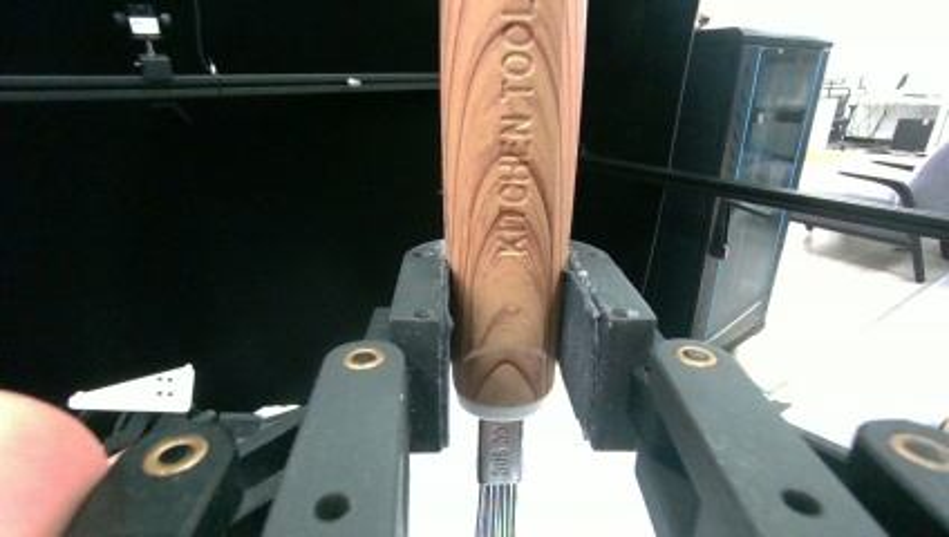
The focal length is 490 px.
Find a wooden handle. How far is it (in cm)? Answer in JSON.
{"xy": [511, 39], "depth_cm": 7.7}
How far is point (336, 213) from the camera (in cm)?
115.2
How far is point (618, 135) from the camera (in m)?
1.350
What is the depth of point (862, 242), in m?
3.149
